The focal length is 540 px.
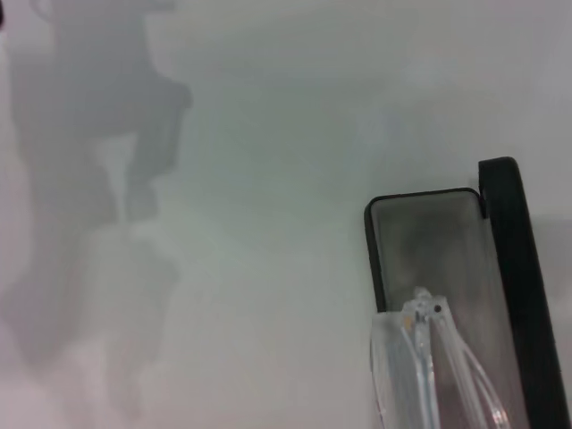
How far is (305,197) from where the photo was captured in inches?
13.27

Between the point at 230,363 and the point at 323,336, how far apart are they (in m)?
0.056

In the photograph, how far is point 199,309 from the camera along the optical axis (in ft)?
1.034

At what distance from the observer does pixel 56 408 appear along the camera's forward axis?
0.295 metres

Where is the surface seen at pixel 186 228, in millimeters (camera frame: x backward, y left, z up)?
(-325, 63, -7)

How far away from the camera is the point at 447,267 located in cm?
30.8

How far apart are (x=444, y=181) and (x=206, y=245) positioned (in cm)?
15.5

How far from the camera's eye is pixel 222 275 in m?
0.321

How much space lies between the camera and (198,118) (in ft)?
1.123

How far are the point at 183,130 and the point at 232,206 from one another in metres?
0.058

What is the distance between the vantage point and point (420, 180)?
346 mm

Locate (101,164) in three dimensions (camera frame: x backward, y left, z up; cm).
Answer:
(-32.9, 11.5, 3.1)

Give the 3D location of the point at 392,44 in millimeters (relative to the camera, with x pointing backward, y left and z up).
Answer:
(-370, -69, 117)

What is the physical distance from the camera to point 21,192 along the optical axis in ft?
1.051

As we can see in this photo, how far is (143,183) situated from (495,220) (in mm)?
200

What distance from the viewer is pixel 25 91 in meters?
0.334

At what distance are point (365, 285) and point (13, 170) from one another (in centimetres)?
22.0

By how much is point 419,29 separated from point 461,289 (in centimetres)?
18.4
